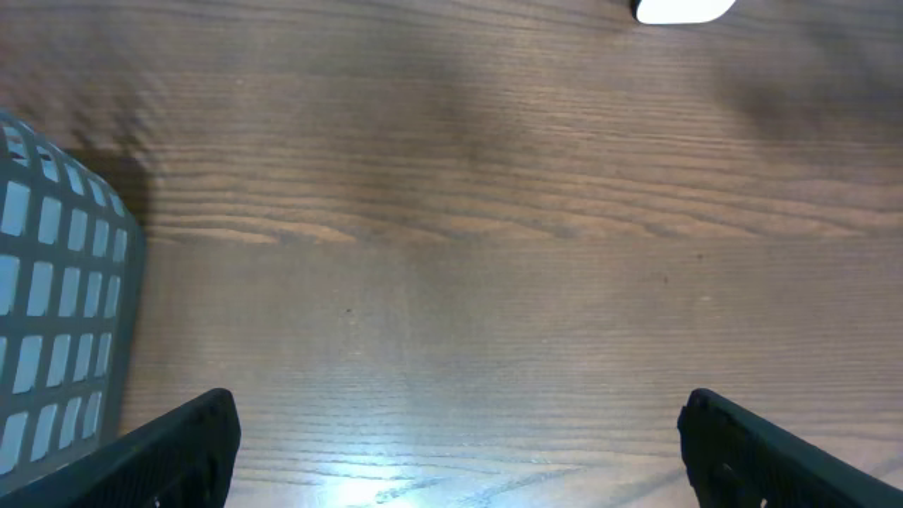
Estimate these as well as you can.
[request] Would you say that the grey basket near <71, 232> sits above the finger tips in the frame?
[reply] Yes.
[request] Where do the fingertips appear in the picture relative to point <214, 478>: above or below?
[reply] In the picture, the fingertips are above point <214, 478>.
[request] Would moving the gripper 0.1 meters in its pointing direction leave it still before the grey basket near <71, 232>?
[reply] Yes
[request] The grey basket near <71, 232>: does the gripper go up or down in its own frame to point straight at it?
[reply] In gripper coordinates, the vertical direction toward the grey basket near <71, 232> is down.
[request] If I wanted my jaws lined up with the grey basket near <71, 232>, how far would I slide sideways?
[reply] I need to move sideways to line up with the grey basket near <71, 232>, and the move is 210 millimeters to the left.
